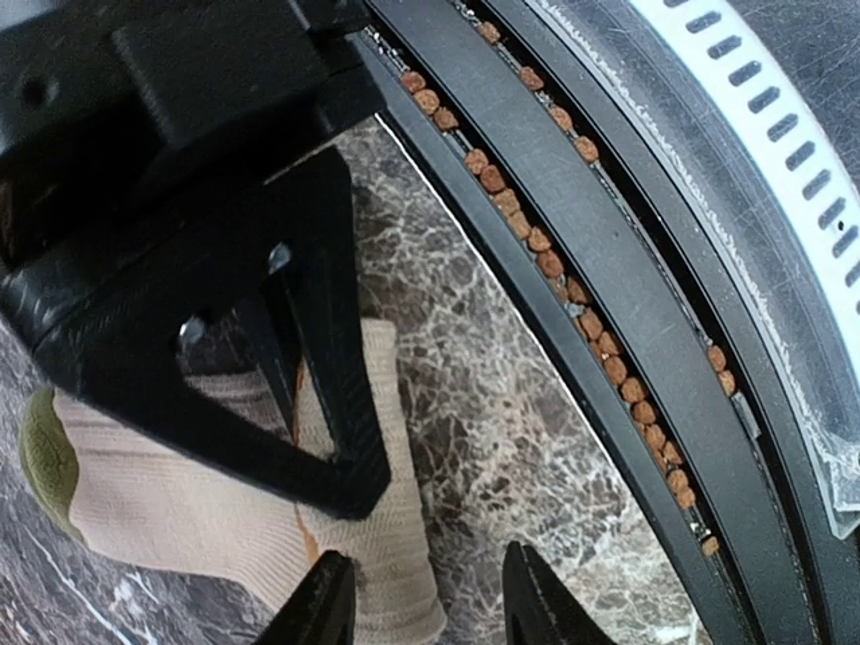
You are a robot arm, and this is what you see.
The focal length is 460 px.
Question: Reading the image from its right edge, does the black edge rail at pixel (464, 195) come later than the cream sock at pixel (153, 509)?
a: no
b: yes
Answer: a

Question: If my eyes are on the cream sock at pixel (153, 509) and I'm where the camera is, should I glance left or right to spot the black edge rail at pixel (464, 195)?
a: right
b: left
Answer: a

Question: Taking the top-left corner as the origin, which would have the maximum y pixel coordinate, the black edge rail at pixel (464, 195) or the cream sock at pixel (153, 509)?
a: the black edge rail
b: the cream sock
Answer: b

